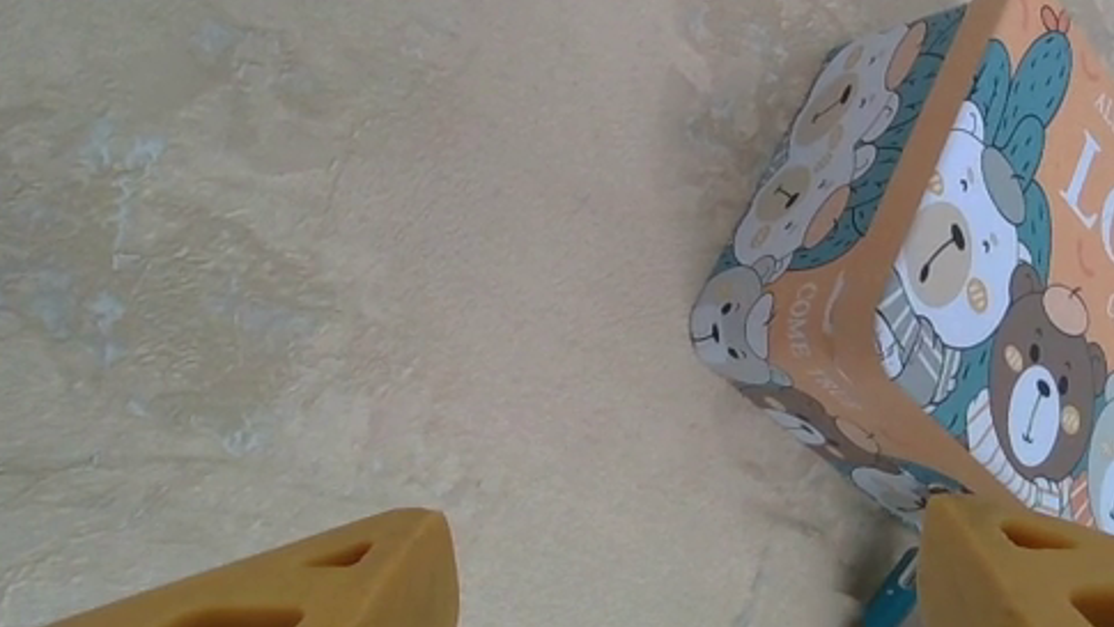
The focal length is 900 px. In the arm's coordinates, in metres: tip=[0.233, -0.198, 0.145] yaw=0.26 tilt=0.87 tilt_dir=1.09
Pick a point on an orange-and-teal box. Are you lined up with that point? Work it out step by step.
Orange-and-teal box: pixel (993, 283)
Spot straight below the gripper: (317, 450)
Gap right in the picture ≈ 0.139 m
Gap up in the picture ≈ 0.037 m
Picture right, in the arm's axes = (cos(yaw), sin(yaw)) = (cos(0.26), sin(0.26)) = (0.966, 0.257)
Picture up, in the arm's axes = (-sin(yaw), cos(yaw)) = (-0.257, 0.966)
Move = gap right × picture right + gap up × picture up = 0.139 × (0.966, 0.257) + 0.037 × (-0.257, 0.966) = (0.125, 0.071) m
Target = tip + move = (0.233, -0.198) + (0.125, 0.071) = (0.358, -0.127) m
Distance to move = √(0.125² + 0.071²) = 0.144 m
Lined up (within 0.02 m)? 0.144 ≥ 0.02, so no
